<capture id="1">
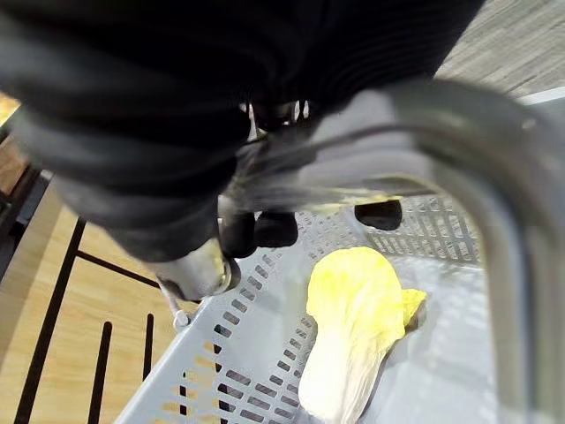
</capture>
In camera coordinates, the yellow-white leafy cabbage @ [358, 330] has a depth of 26.0 centimeters.
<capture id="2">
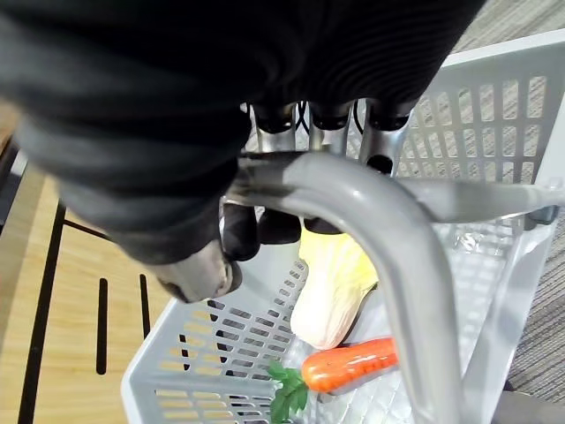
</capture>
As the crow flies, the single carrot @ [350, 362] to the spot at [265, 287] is 12.2 centimeters.
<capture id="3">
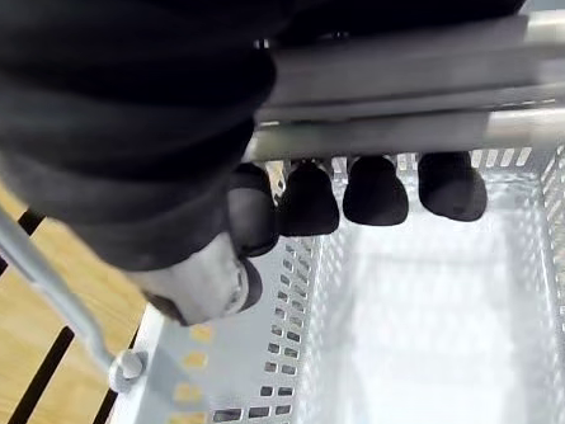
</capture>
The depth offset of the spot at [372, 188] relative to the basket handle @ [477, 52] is 5.5 centimeters.
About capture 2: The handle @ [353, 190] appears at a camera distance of 6.7 centimeters.
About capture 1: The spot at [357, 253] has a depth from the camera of 28.0 centimeters.
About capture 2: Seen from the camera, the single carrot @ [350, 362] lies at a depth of 29.0 centimeters.
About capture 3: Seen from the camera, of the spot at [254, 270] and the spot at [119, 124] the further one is the spot at [254, 270].
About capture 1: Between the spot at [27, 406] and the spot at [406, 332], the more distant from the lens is the spot at [27, 406].
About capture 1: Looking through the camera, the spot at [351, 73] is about 6.3 centimeters away.
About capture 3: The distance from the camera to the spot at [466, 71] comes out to 6.6 centimeters.
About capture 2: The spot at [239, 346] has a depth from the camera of 30.3 centimeters.
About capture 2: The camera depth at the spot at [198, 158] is 5.4 centimeters.
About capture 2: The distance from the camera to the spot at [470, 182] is 8.3 centimeters.
